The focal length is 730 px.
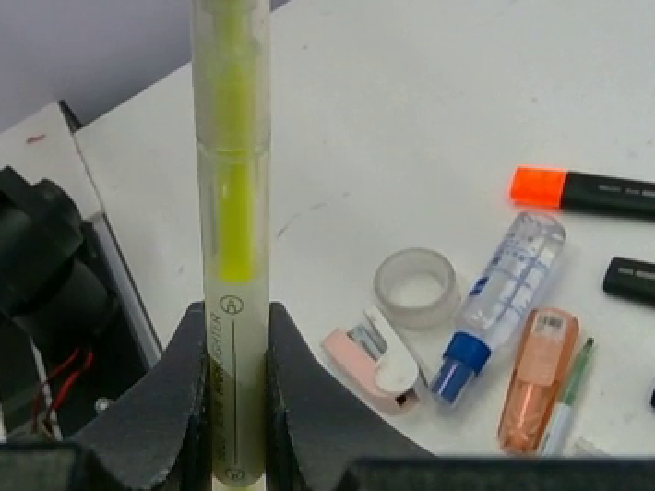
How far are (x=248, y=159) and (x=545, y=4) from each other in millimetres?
570

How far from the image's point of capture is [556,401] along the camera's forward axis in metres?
0.403

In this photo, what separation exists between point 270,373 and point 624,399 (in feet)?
1.105

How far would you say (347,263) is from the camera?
0.503 metres

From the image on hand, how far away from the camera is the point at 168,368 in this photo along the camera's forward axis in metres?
0.107

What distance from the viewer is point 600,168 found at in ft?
1.614

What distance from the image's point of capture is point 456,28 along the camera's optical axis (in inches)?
24.38

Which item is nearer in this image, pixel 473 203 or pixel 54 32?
pixel 473 203

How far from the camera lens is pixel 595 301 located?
0.437 metres

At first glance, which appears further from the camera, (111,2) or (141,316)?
(111,2)

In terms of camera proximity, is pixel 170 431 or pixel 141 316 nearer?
pixel 170 431

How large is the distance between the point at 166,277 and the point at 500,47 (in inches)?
12.62

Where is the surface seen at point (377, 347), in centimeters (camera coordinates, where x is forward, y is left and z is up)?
(43.4, -2.8, -6.0)

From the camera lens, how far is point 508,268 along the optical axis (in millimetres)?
432

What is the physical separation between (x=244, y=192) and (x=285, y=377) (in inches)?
1.06

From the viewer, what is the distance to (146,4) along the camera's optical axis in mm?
702

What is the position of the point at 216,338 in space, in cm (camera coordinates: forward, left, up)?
(11.3, 1.8, -1.5)

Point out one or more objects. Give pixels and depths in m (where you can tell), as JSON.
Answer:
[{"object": "small clear bottle", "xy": [500, 288]}, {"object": "orange-capped highlighter", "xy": [604, 194], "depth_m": 0.462}, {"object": "clear pen", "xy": [231, 187]}, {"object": "tape roll", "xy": [417, 285], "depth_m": 0.475}]
